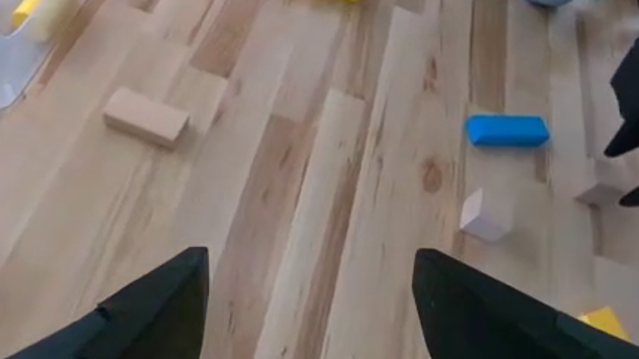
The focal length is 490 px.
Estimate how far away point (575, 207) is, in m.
0.45
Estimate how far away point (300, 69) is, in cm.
45.3
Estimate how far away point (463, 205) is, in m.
0.42
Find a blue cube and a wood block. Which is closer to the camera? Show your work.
Blue cube: at (497, 130), depth ≈ 44.6 cm
Wood block: at (139, 115), depth ≈ 37.7 cm
Comparison: 37.7 < 44.6
Closer to the camera: wood block
